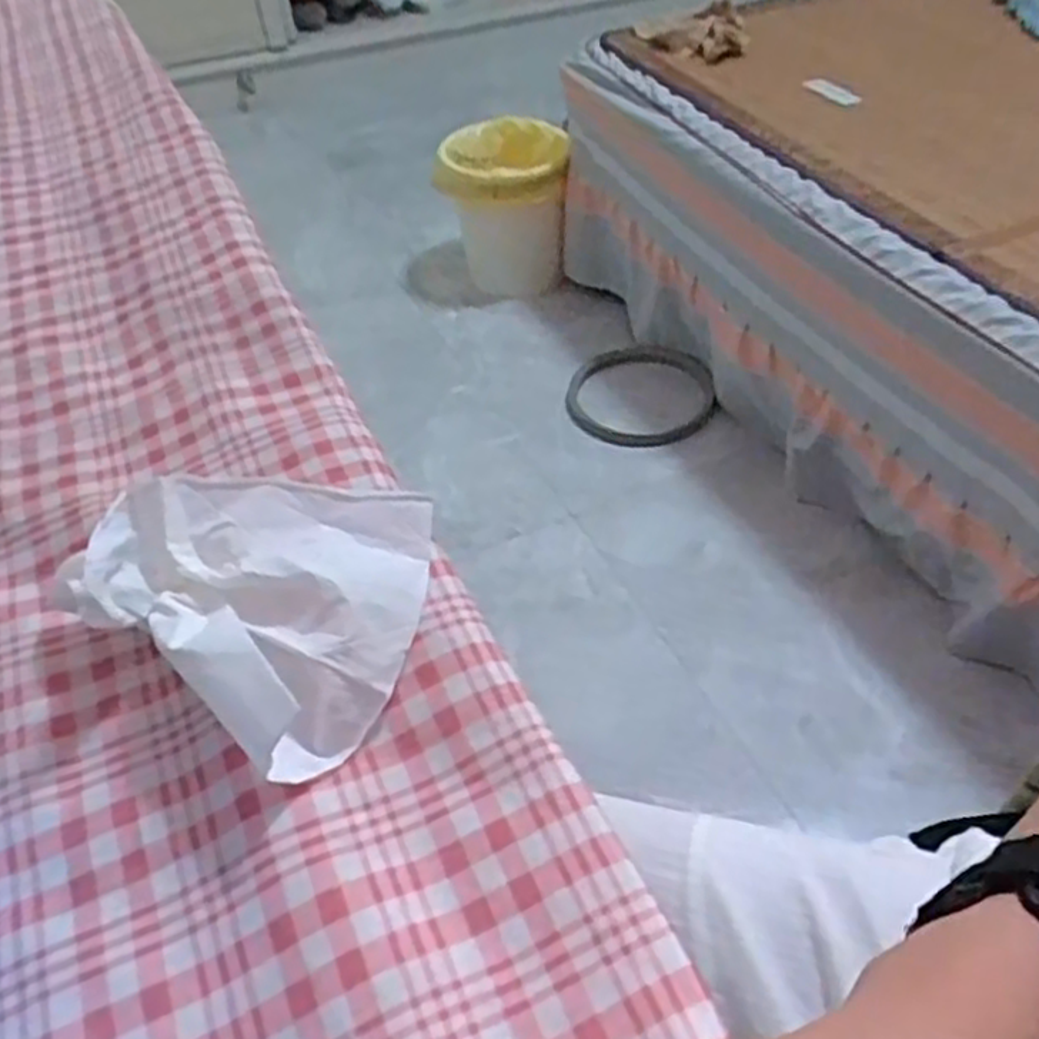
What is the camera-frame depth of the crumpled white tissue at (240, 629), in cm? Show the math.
Edge pixels: (52, 598), (426, 598)
Actual span parallel to the image plane ≈ 12.2 cm
Span in pixels = 426 - 52 = 374 px
Focal length ≈ 950 px
Depth = focal length × actual span / span in pixels = 950 × 12.2 / 374 = 31.0 cm
